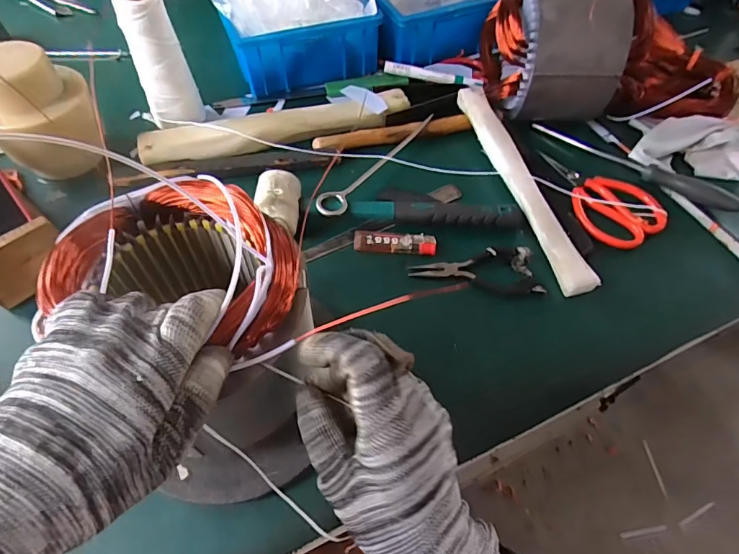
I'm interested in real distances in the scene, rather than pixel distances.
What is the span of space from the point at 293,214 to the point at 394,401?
30.0 cm

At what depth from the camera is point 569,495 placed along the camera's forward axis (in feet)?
3.40

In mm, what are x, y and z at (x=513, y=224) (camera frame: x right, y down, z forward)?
(157, -57, 491)

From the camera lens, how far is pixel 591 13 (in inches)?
18.20

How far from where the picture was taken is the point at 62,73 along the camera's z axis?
49.6cm

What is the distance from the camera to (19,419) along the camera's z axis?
0.18m

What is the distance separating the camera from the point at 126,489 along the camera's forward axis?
0.614ft

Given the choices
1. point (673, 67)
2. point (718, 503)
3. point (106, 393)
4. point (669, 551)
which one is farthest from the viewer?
point (718, 503)

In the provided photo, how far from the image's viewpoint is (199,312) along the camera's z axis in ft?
0.73

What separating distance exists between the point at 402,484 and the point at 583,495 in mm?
1042

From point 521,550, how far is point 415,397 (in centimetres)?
96.4

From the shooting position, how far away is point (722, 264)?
1.558 ft

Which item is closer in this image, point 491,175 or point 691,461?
point 491,175

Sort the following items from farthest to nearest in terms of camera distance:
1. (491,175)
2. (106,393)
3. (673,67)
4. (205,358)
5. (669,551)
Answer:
1. (669,551)
2. (673,67)
3. (491,175)
4. (205,358)
5. (106,393)

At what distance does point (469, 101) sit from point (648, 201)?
240 mm

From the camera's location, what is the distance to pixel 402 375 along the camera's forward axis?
0.23 meters

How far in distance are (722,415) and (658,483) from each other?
26.6 cm

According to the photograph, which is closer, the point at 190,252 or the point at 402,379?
the point at 402,379

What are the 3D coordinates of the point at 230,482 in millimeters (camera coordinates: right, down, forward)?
(-106, 157, 345)

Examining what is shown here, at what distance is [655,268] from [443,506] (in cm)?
39.3

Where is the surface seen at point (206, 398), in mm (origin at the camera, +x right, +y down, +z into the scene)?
(-77, 58, 213)

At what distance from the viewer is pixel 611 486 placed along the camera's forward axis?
1052 mm
